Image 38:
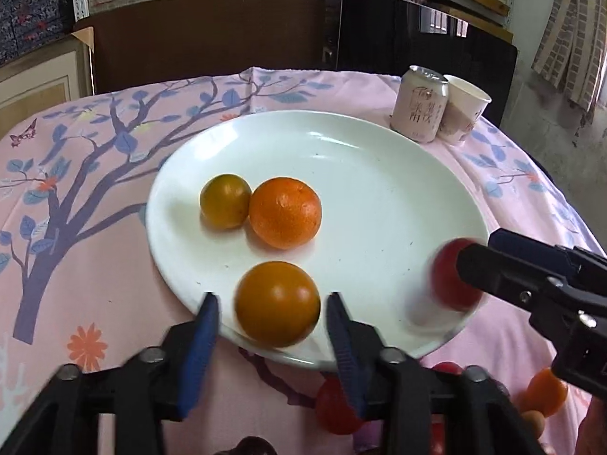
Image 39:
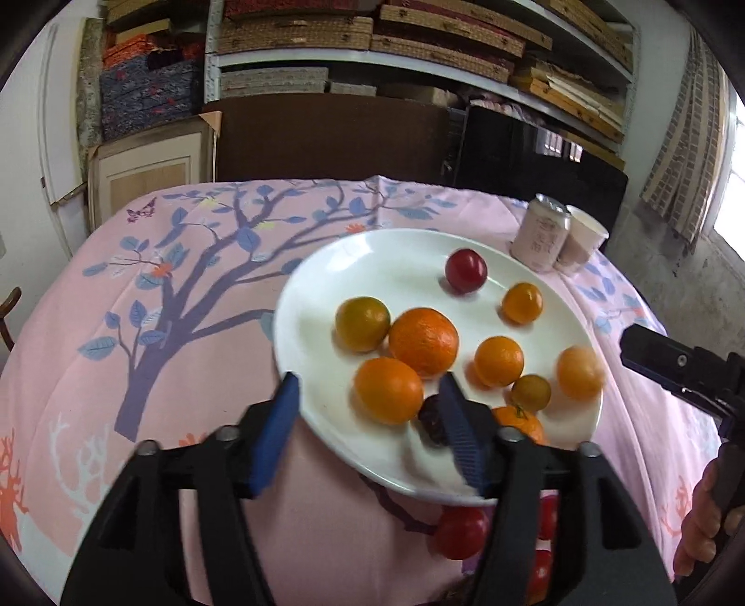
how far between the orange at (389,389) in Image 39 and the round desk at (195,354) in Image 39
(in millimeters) approx 141 mm
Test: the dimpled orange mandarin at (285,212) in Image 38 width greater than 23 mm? yes
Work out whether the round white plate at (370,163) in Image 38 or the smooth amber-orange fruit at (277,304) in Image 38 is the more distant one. The round white plate, by depth.
